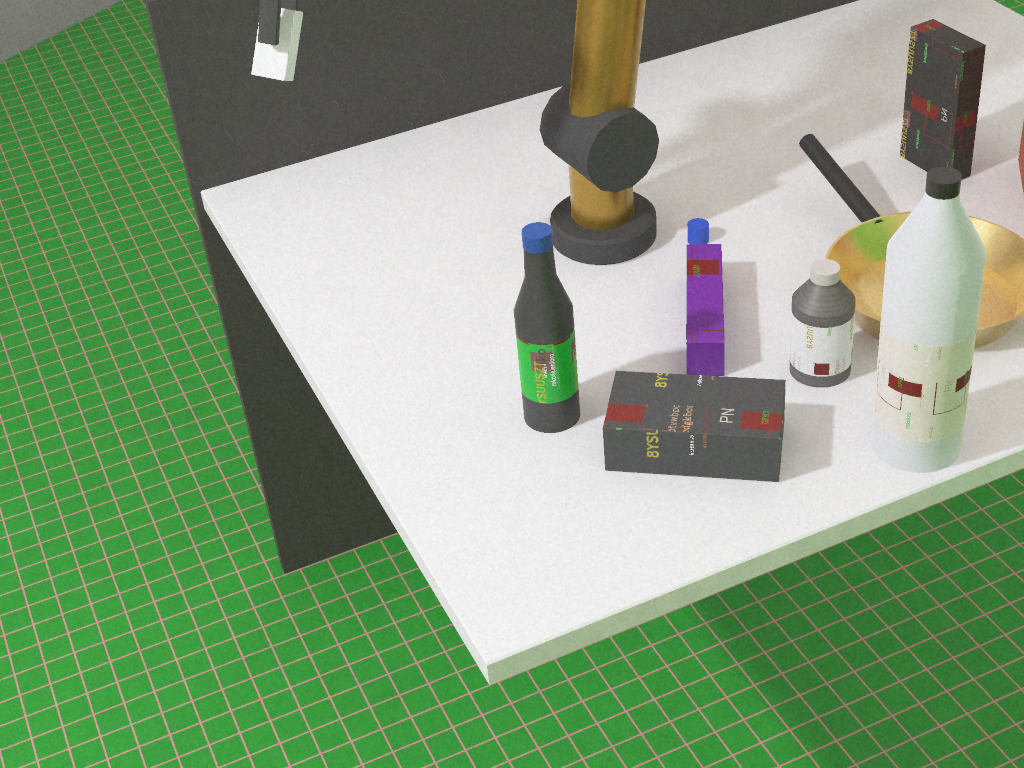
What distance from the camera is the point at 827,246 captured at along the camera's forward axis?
72.48 inches

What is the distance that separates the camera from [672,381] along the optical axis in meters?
1.569

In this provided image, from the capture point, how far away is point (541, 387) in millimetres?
1573

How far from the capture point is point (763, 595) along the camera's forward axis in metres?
2.381

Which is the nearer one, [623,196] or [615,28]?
[615,28]

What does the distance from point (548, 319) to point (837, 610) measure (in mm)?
1026

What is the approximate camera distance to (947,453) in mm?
1507

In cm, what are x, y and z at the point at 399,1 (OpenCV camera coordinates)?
(-14.9, -50.6, 203.9)

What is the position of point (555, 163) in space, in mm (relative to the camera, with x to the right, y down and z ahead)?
(58, -293, 2048)

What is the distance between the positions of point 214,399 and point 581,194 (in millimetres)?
1264

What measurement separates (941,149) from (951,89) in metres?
0.085

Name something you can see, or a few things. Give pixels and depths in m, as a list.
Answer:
- cylinder (698,231): 1.850 m
- box (281,53): 1.527 m

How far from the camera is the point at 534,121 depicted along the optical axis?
2.144m

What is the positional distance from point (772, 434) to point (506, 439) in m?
0.283

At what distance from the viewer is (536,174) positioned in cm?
202.9

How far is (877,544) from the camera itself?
96.38 inches

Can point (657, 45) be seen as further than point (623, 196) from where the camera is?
Yes

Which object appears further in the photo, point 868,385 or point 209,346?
point 209,346
